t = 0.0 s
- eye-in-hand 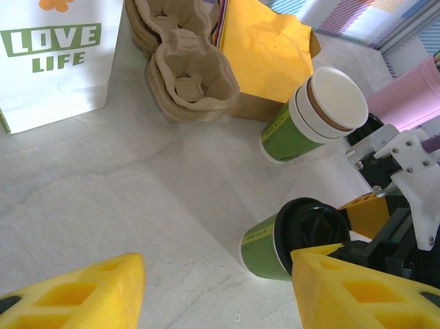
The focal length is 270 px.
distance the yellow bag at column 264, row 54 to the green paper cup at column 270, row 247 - 33.9 centimeters
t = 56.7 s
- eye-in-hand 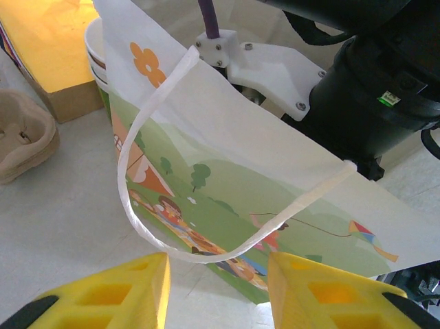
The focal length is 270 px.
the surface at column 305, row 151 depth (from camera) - 10.9 centimeters
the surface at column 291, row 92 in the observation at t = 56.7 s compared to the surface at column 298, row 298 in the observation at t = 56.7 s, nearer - The surface at column 298, row 298 in the observation at t = 56.7 s
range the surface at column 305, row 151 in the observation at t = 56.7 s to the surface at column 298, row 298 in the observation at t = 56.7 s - 6.2 centimeters
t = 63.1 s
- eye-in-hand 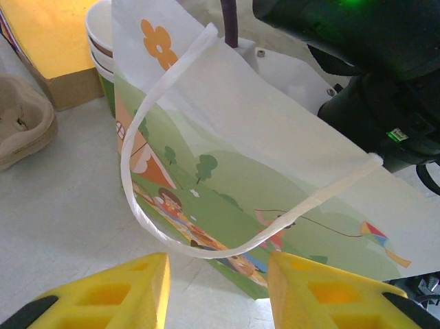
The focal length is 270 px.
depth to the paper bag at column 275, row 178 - 12.6 centimeters
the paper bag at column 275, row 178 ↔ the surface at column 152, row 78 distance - 7.9 centimeters
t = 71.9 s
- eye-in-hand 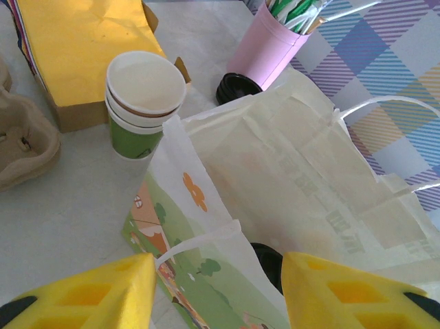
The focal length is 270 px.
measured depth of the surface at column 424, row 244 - 20.3 centimeters
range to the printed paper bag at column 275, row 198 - 29.4 centimeters
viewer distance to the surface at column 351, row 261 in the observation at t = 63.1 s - 13.5 centimeters
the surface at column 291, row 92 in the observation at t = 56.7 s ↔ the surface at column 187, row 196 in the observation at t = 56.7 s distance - 10.5 centimeters
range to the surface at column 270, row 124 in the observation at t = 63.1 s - 10.7 centimeters
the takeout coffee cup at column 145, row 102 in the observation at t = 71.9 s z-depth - 28.8 centimeters
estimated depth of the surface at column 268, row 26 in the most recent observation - 46.0 centimeters
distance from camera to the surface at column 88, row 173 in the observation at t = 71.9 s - 37.1 centimeters
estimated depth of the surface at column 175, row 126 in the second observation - 14.9 centimeters
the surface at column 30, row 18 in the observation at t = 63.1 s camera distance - 37.1 centimeters
